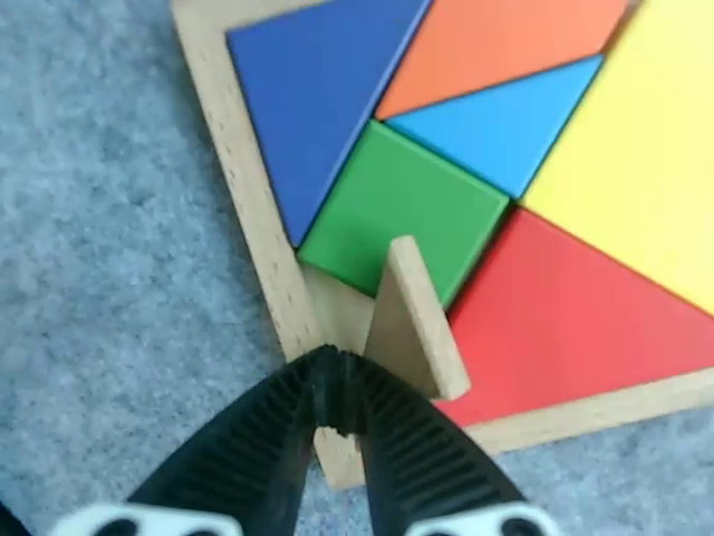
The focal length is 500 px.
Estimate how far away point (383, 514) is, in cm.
8.2
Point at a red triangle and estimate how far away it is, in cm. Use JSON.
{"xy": [569, 325], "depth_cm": 11.5}
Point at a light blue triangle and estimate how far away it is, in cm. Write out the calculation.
Location: (503, 122)
Edge pixels: (493, 87), (524, 190)
Size in pixels = sqrt((524 - 493)**2 + (190 - 87)**2) = 108 px
Physical size ~ 2.3 cm
Depth = focal length * physical size / size in pixels = 500 * 2.3 / 108 = 10.6 cm
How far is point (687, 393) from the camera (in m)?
0.120
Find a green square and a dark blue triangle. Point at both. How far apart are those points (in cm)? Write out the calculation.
Green square: at (401, 206), depth ~ 11.0 cm
Dark blue triangle: at (312, 89), depth ~ 10.6 cm
Gap in the image plane ~ 3.0 cm
Depth gap = 11.0 - 10.6 = 0.4 cm
Straight-line distance = sqrt(gap in the image plane**2 + depth gap**2) = sqrt(3.0**2 + 0.4**2) = 3.0 cm
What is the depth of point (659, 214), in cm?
11.0
